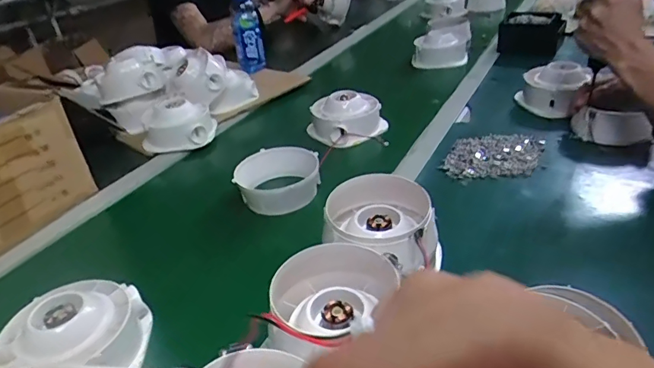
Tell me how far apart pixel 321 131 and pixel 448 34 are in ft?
1.655

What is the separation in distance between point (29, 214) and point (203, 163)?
331 millimetres

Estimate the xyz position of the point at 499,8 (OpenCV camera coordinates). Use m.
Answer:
(0.537, -0.546, 1.450)

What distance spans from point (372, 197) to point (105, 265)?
0.615 metres

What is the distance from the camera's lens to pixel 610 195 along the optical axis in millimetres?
622

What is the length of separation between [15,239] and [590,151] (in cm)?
86.2

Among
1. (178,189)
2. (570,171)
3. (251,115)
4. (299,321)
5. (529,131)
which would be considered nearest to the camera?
(299,321)

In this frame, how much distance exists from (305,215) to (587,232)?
0.528 metres

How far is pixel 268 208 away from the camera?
2.253 ft

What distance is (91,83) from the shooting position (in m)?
1.007

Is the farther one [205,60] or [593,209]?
[205,60]

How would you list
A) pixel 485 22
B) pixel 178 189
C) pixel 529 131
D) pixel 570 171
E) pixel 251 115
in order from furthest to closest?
pixel 485 22 > pixel 251 115 > pixel 178 189 > pixel 529 131 > pixel 570 171

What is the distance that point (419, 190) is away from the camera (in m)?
0.526

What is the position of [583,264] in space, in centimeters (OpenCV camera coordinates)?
(33.8, 10.6, 61.3)

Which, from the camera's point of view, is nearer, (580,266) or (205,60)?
(580,266)

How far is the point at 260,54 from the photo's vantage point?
119.4cm

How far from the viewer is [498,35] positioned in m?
1.165

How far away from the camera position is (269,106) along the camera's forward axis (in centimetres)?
109.6

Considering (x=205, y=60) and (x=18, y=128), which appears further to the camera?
(x=205, y=60)

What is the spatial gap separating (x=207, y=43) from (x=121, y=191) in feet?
2.515

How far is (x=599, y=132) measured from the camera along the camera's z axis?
73.0cm

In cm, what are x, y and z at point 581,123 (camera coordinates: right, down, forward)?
(40.6, -9.6, 74.5)

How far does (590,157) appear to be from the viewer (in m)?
0.702
